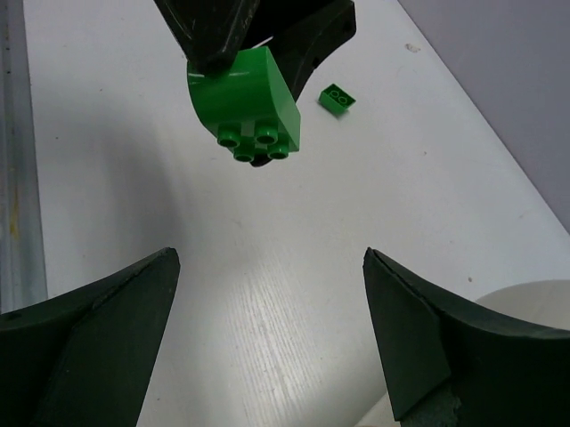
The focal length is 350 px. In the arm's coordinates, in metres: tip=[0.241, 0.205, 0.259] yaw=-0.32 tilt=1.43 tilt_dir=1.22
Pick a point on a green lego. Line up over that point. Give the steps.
Green lego: pixel (244, 104)
Going straight down, the gripper lands at: (223, 353)
Error right in the picture: about -0.020 m, ignoring height (the point only appears right of the landing spot because of the viewpoint)
Error up in the picture: about 0.037 m
Picture right, in the arm's axes = (cos(yaw), sin(yaw)) = (cos(-0.32), sin(-0.32)) = (0.949, -0.315)
Picture up, in the arm's axes = (-sin(yaw), cos(yaw)) = (0.315, 0.949)
Move = error right * picture right + error up * picture up = -0.020 * (0.949, -0.315) + 0.037 * (0.315, 0.949) = (-0.007, 0.041) m
Goal = tip + move = (0.241, 0.205) + (-0.007, 0.041) = (0.234, 0.246) m
Distance to move = sqrt((-0.007)^2 + 0.041^2) = 0.042 m
Lined up to begin with (within 0.02 m)? 0.042 >= 0.02, so no
